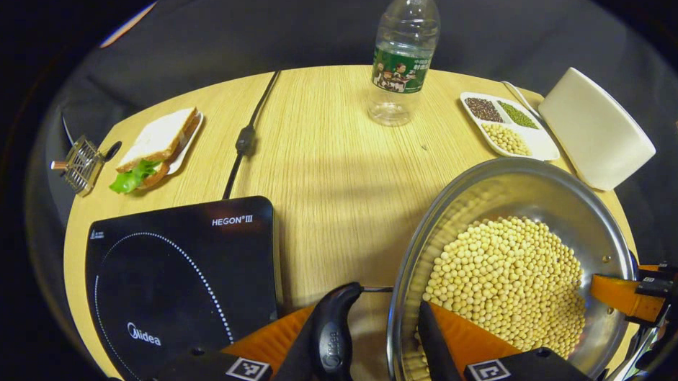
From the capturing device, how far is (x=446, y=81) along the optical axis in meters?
0.32

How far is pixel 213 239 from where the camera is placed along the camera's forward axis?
0.407ft

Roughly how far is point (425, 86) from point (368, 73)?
0.09 metres

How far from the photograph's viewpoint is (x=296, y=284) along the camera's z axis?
0.14m

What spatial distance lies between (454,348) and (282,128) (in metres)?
0.26

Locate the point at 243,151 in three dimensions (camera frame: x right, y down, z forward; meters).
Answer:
(-0.088, -0.041, 0.195)

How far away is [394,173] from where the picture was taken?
0.20 m

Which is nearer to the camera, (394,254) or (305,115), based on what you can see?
(394,254)

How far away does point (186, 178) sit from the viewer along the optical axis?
204 millimetres

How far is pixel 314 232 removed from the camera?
0.17 m

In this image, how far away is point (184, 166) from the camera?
215 millimetres

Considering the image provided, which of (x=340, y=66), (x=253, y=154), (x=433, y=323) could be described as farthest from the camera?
(x=340, y=66)

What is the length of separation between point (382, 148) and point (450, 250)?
0.13 m

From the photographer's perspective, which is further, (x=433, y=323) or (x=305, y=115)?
(x=305, y=115)

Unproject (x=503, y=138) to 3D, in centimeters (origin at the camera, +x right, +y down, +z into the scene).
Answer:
(18.3, -7.4, 20.8)

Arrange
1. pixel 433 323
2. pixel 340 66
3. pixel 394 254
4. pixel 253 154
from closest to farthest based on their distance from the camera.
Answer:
pixel 433 323 < pixel 394 254 < pixel 253 154 < pixel 340 66

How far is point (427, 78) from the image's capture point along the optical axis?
32.4 cm

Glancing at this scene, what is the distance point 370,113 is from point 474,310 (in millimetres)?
234

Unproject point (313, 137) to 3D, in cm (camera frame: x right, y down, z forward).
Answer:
(-2.7, -6.1, 22.9)

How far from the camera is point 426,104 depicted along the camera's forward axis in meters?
0.27

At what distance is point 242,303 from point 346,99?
26.7 centimetres

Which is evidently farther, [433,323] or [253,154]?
[253,154]

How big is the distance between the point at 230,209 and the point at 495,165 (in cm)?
17.5
